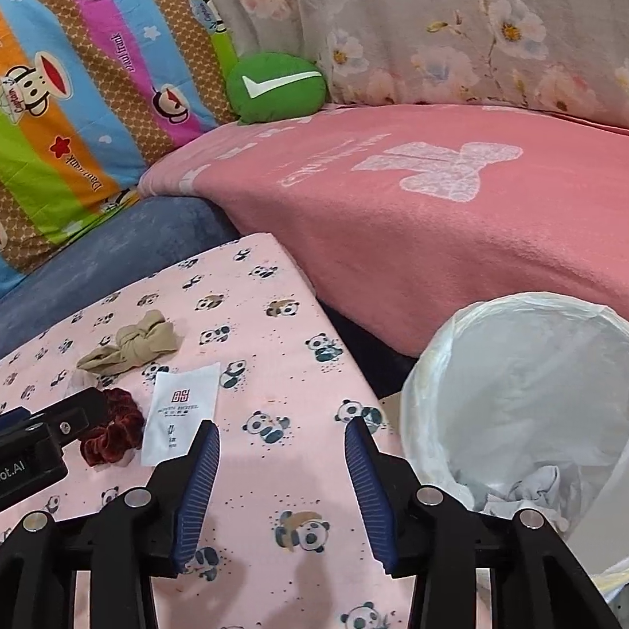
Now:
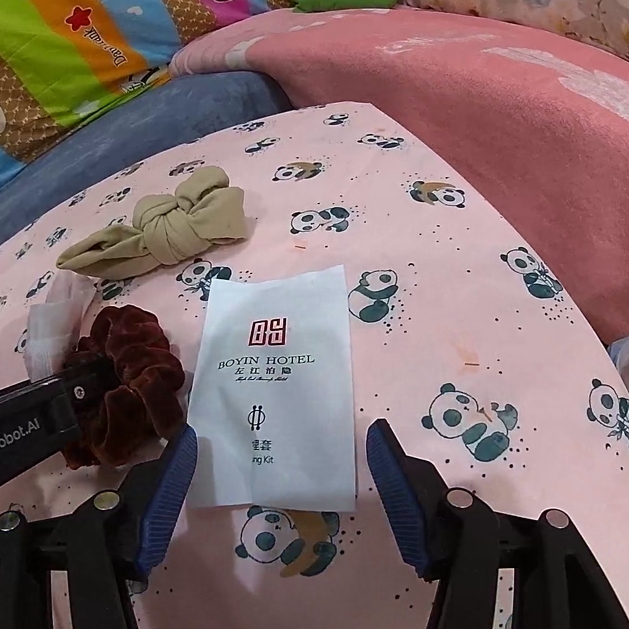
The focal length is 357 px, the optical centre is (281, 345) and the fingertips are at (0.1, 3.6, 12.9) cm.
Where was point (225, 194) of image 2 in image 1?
[163, 326]
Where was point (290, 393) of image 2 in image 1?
[186, 421]
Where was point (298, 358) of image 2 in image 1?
[191, 406]
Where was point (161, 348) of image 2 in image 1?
[132, 406]
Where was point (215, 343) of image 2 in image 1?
[157, 402]
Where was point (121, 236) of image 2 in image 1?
[110, 351]
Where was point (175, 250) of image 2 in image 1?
[139, 358]
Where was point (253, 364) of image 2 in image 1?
[172, 410]
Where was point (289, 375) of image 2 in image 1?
[187, 413]
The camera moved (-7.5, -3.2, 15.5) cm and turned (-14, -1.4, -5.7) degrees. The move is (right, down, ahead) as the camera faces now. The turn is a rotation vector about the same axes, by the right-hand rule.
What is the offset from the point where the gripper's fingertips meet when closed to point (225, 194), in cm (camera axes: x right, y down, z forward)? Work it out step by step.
Match in image 1: (163, 326)
Lens distortion: too large to triangulate
Depth ≈ 17.8 cm
Right of the camera ≈ -3.0 cm
Down from the camera ≈ -8.1 cm
From the fingertips = (right, down, depth) − fingertips = (-3.0, -8.1, 17.8) − (0.1, 3.6, 12.9) = (-3.1, -11.7, 4.9) cm
Between the fingers? no
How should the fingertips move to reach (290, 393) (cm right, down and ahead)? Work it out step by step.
Match in image 1: (186, 421)
Lens distortion: too large to triangulate
Depth ≈ 13.0 cm
Right of the camera = (x − centre x) × depth ÷ focal length = (290 − 281) × 13.0 ÷ 357 = 0.3 cm
Down from the camera = (y − centre y) × depth ÷ focal length = (393 − 345) × 13.0 ÷ 357 = 1.7 cm
From the fingertips = (right, down, depth) − fingertips = (0.3, 1.7, 13.0) − (0.1, 3.6, 12.9) = (0.2, -1.9, 0.1) cm
Between the fingers? no
